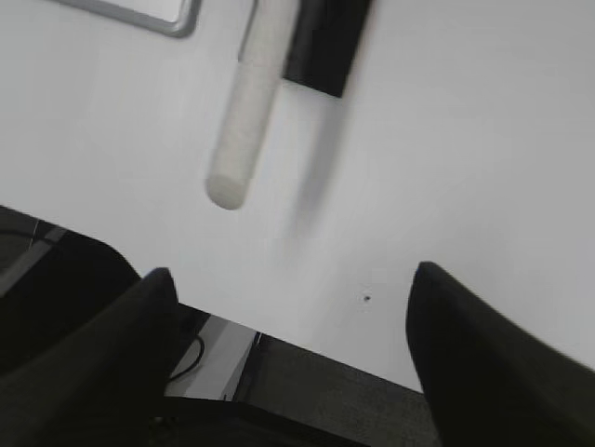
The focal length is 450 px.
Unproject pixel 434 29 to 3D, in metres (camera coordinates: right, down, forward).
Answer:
(0.094, -0.123, 0.319)

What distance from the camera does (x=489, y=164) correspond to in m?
0.33

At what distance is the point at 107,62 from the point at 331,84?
16.1 centimetres

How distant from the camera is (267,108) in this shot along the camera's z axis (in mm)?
194

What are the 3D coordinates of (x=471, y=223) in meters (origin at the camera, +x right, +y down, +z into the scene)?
(0.125, 0.013, 0.332)

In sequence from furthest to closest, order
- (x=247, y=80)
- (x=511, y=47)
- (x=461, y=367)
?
(x=511, y=47) > (x=247, y=80) > (x=461, y=367)

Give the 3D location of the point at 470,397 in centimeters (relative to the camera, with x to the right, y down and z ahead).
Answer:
(3.3, 3.6, 8.8)

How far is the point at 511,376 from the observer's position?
7.4 centimetres

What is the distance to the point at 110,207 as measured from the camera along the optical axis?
0.34 m

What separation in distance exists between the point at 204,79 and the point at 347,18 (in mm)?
109

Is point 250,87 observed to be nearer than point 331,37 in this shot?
Yes

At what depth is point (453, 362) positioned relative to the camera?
0.313 ft

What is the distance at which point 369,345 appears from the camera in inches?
13.59

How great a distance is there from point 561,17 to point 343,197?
193 mm

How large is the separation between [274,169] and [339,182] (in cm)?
4.8

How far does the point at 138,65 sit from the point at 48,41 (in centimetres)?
6.7

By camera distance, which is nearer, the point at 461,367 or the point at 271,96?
the point at 461,367

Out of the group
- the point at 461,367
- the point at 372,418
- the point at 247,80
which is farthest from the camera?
the point at 372,418

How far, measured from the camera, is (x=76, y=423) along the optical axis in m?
0.07

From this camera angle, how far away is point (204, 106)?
330 millimetres

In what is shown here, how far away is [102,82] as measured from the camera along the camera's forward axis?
33.1cm

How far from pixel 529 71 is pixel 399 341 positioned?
214 mm

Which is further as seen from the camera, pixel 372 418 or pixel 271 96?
pixel 372 418
